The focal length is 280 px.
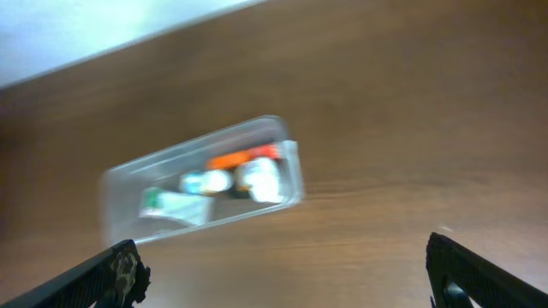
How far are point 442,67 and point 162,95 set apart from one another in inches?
20.65

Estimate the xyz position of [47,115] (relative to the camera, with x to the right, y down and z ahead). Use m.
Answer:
(-0.559, -0.093, 0.686)

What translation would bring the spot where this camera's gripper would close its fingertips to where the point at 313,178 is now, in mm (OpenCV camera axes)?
(70, 7, 362)

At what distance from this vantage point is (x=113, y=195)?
1.543 feet

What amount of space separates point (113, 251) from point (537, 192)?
1.605 ft

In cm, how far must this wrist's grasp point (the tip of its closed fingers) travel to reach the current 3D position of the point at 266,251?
38.2

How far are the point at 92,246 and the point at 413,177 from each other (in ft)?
2.031

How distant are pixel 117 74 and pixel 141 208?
32.7 centimetres

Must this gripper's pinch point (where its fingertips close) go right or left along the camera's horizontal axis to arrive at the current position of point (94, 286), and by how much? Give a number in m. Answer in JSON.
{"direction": "left", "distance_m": 0.047}

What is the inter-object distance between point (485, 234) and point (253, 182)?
32.6 centimetres

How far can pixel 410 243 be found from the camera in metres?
0.396

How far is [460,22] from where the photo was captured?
43.8 cm

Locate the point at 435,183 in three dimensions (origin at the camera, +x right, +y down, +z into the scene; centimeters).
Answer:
(23.9, 4.5, 40.3)

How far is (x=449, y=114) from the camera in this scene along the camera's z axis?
16.36 inches

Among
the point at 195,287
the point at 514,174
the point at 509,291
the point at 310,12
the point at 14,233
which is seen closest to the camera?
the point at 509,291

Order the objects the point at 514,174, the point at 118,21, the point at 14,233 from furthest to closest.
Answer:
1. the point at 14,233
2. the point at 118,21
3. the point at 514,174

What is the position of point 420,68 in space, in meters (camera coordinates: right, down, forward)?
(0.239, -0.135, 0.441)

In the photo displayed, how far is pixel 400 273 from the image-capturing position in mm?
392

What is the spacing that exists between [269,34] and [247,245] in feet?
1.294

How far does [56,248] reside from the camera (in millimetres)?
591

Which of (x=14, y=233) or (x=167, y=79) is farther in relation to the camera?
(x=14, y=233)

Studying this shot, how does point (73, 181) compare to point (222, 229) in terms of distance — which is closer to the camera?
point (222, 229)

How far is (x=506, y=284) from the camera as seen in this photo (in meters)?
0.062

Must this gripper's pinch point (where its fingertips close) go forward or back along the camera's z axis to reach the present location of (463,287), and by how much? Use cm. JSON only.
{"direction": "back", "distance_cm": 1.9}

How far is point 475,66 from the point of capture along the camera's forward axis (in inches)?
16.46

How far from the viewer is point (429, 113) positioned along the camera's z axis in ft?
1.393

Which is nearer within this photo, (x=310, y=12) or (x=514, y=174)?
(x=514, y=174)
